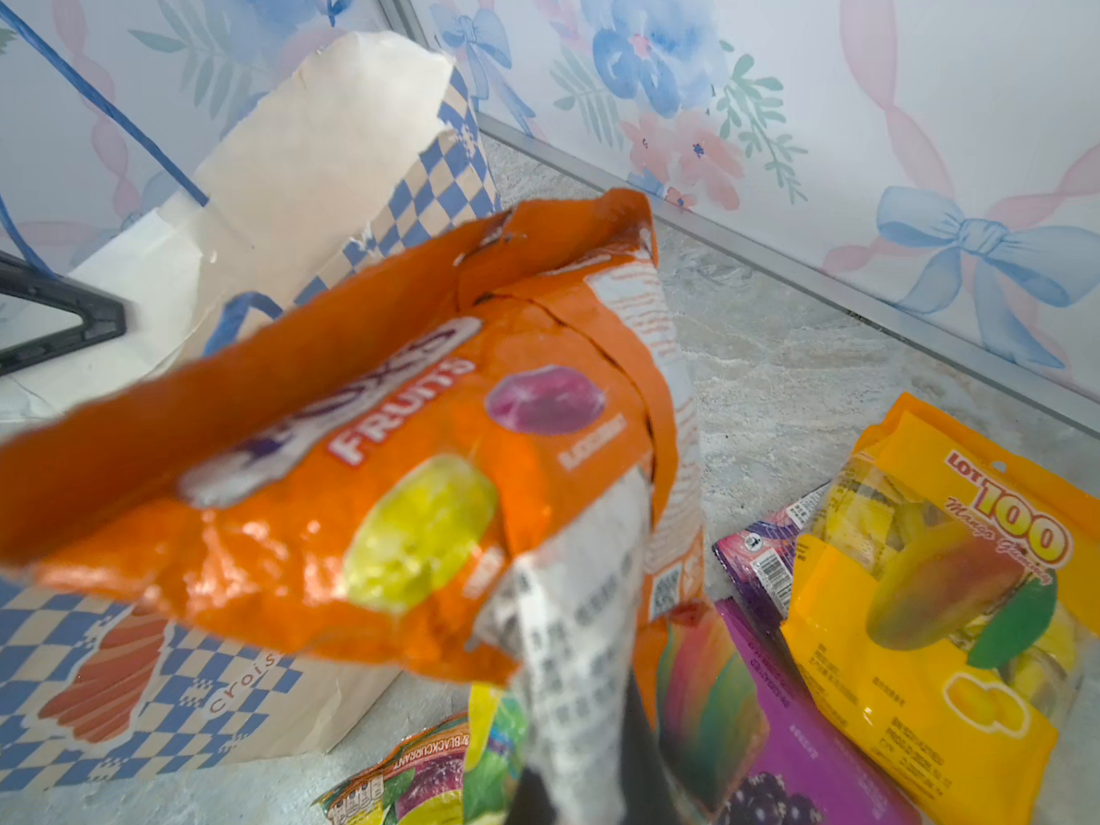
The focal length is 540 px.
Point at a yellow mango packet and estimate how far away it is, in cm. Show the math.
Position in the image: (959, 580)
Opposite edges: (872, 758), (1034, 463)
Apparent size = √((1034 - 872)² + (758 - 463)²) = 337 px
Real size ≈ 17.3 cm
Depth = focal length · real size / apparent size = 540 · 17.3 / 337 = 27.7 cm
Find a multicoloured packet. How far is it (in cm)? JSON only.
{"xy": [440, 791], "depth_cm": 31.7}
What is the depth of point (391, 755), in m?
0.34
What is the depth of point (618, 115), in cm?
56.1
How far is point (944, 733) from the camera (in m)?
0.25
